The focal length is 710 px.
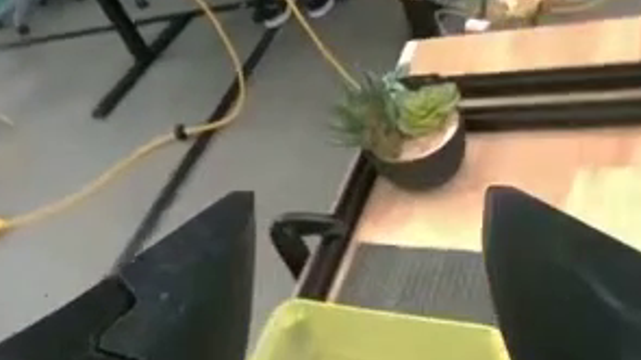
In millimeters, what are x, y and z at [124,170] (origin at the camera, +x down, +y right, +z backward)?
(-43, -784, -2802)

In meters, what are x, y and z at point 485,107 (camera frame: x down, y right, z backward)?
(-0.078, 0.174, -0.745)

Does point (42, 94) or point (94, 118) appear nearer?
point (94, 118)

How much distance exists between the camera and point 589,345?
0.08m

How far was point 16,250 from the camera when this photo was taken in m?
2.66

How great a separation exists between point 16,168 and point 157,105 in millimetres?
717

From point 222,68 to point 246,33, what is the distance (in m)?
0.28

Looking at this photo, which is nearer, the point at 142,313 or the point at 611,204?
the point at 142,313

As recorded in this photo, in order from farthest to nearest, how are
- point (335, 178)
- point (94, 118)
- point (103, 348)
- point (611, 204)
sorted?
1. point (94, 118)
2. point (335, 178)
3. point (611, 204)
4. point (103, 348)

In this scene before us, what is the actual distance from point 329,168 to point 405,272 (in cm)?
167.4

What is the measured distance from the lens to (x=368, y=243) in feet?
2.23

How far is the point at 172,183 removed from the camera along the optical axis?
2594 mm

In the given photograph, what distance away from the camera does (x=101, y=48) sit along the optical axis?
385.3cm

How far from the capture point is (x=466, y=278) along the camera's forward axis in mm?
610

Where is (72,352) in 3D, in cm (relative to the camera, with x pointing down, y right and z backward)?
(1.5, -2.1, -6.1)

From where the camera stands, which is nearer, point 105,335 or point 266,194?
point 105,335

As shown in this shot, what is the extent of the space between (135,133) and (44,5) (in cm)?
246.4

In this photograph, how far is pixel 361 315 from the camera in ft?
1.77

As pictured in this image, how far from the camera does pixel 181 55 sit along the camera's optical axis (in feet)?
11.09

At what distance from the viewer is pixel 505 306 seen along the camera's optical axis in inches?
3.90

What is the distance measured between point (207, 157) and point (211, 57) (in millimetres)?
771

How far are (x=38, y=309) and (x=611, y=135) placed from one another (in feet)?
7.01

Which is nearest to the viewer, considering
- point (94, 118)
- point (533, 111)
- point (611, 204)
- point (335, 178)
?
point (611, 204)
